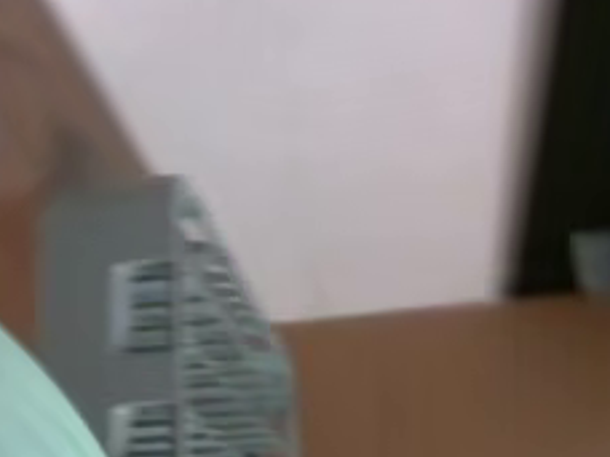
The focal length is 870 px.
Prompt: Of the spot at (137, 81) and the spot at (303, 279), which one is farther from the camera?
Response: The spot at (303, 279)

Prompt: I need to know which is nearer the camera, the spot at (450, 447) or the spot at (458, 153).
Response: The spot at (458, 153)

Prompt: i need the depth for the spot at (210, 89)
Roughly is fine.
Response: 0.78 m

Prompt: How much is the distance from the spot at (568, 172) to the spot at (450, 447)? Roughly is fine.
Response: 0.40 m

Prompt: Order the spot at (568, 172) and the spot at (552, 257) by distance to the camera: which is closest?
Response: The spot at (568, 172)

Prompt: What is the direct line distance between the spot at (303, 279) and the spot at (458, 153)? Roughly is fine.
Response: 0.31 m

